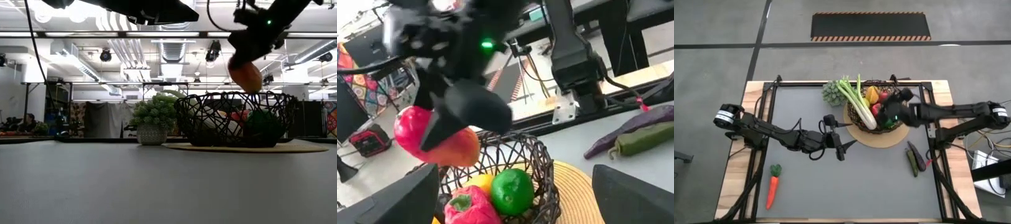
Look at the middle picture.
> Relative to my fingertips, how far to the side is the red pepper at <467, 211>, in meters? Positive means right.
-0.045
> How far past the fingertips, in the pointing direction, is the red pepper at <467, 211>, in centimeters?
18.9
